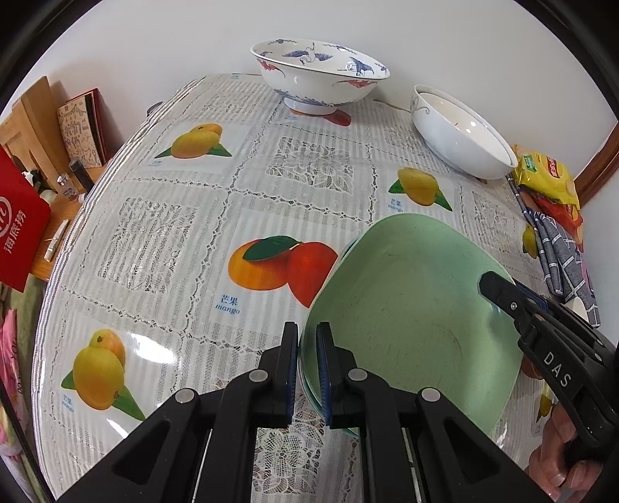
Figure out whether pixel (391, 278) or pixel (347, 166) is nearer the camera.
Pixel (391, 278).
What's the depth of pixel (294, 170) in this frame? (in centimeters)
Around 21.3 cm.
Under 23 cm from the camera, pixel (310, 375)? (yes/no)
Yes.
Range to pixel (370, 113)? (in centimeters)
Around 29.9 cm.
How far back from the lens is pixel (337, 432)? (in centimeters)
Around 13.0 cm.
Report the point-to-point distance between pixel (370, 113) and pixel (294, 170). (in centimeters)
Around 20.2 cm.
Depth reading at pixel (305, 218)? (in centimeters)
Around 19.3 cm.
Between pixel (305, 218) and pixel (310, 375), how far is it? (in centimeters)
Around 12.5 cm.
